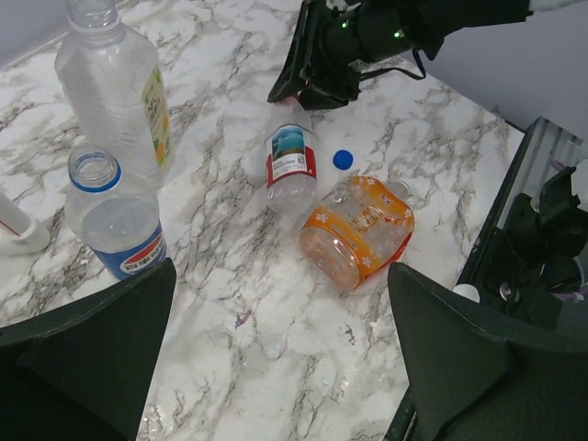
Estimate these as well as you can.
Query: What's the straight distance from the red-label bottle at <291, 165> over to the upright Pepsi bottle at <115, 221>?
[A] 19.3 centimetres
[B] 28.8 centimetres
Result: [A] 19.3 centimetres
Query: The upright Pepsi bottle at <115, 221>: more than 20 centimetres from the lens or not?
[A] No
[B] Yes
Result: [B] Yes
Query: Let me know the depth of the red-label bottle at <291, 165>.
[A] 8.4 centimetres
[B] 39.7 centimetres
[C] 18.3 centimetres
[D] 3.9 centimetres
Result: [B] 39.7 centimetres
